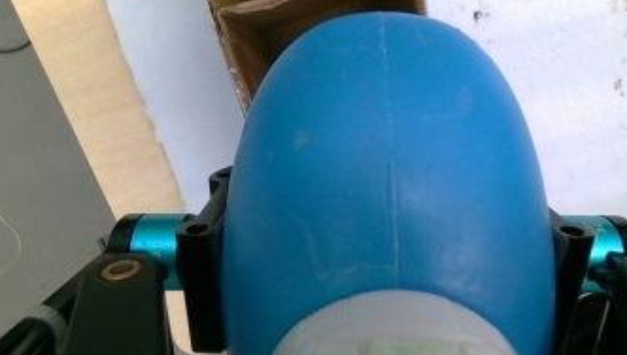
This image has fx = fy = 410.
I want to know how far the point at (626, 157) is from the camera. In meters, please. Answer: The camera is 0.370 m from the point at (626, 157).
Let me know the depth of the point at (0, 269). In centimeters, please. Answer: 123.4 cm, roughly.
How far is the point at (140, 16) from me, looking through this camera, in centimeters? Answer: 36.9 cm.
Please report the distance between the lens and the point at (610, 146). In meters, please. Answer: Roughly 0.368 m from the viewpoint.
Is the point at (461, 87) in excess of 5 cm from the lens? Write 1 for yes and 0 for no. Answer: 1
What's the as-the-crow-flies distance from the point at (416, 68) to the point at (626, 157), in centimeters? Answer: Just about 40.0 cm.
